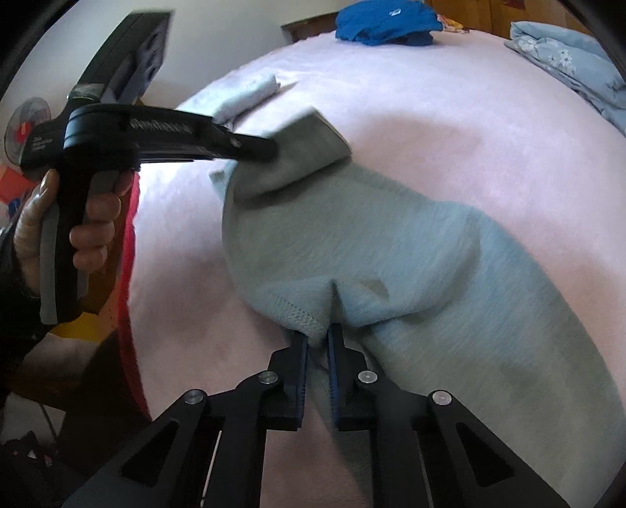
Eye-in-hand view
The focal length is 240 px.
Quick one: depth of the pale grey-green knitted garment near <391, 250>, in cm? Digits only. 14.1
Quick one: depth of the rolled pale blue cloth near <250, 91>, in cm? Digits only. 31.9
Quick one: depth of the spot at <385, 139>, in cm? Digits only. 19.8
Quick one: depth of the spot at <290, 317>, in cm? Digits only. 11.8
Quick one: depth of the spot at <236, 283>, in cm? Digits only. 15.5
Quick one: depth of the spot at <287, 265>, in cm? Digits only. 15.6
